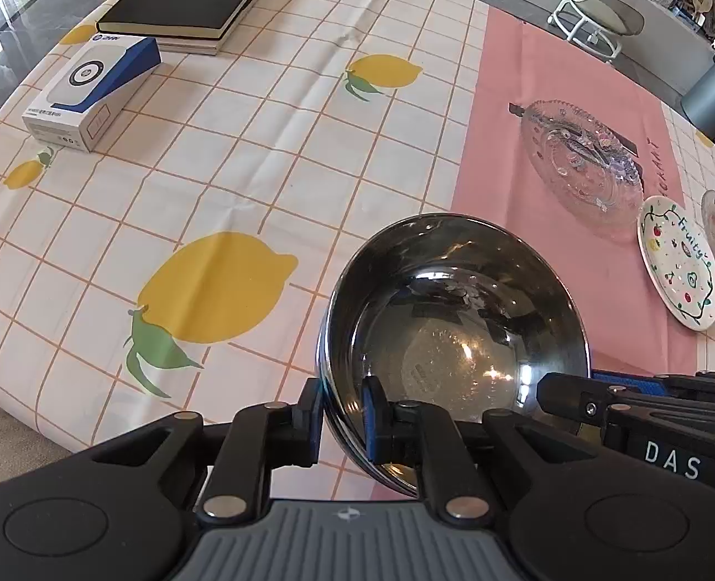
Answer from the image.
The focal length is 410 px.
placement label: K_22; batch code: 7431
Assess if the white-and-blue box at (91, 85) is at a larger distance from the camera than point (435, 367).
yep

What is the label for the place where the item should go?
The placement label is K_22.

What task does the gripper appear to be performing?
Handling a metal bowl

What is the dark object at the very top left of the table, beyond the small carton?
A black-covered book or notebook

what depth is point (97, 282) at
23.7 cm

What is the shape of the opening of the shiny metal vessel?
The opening of the shiny metal vessel is round.

How far is point (101, 231) from where the picture was taken?
24.9 cm

whats closer to the camera point (401, 123) or the steel bowl at (451, 329)
the steel bowl at (451, 329)

